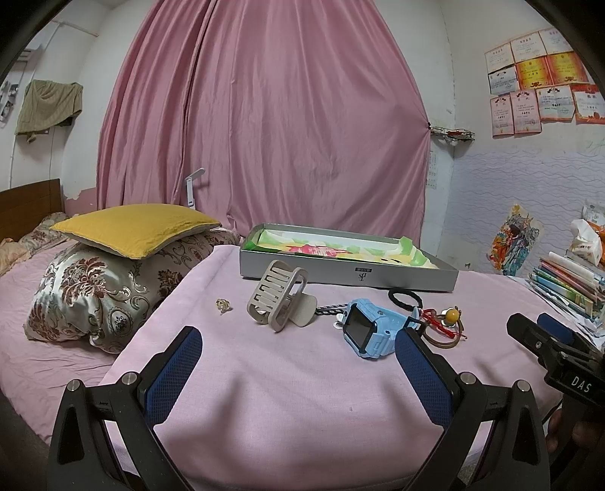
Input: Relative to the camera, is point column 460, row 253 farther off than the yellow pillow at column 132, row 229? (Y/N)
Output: Y
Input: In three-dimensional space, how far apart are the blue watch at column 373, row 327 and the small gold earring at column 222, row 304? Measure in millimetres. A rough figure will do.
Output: Roughly 153 mm.
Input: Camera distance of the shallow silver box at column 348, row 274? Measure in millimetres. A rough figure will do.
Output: The depth is 305 mm.
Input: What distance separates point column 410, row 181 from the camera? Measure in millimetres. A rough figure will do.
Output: Depth: 1329 mm.
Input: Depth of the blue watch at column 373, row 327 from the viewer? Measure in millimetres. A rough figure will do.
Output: Looks like 173 mm.
